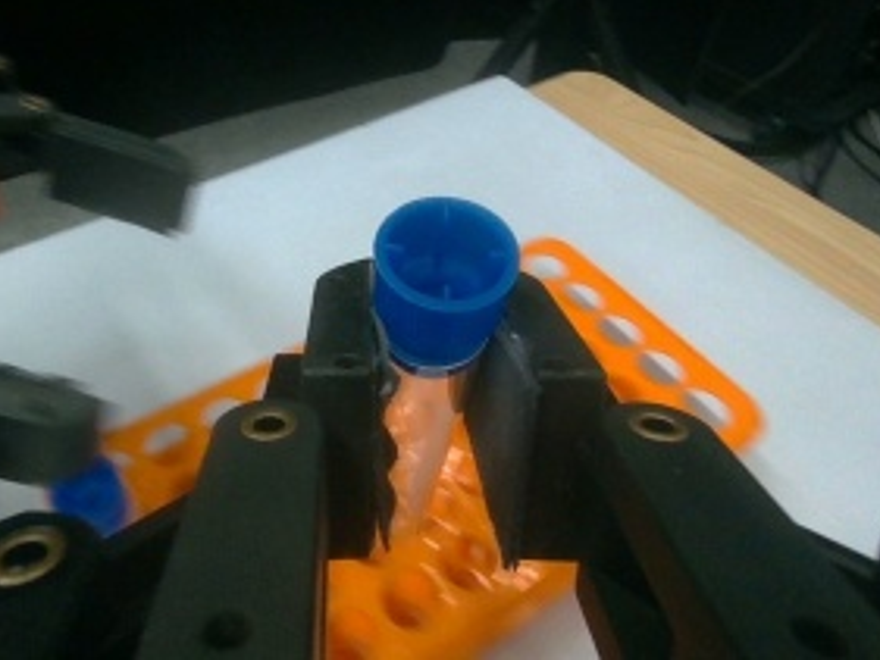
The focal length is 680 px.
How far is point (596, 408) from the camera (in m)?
0.074
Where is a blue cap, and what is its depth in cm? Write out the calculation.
Pixel: (446, 245)
Edges: (446, 198), (446, 370)
Apparent size = 370 − 198 = 172 px
Actual size ≈ 2.1 cm
Depth = focal length × actual size / apparent size = 680 × 2.1 / 172 = 8.3 cm
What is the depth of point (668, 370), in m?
0.278
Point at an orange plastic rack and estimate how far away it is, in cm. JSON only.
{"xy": [427, 602], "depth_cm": 21.1}
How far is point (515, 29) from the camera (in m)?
1.441
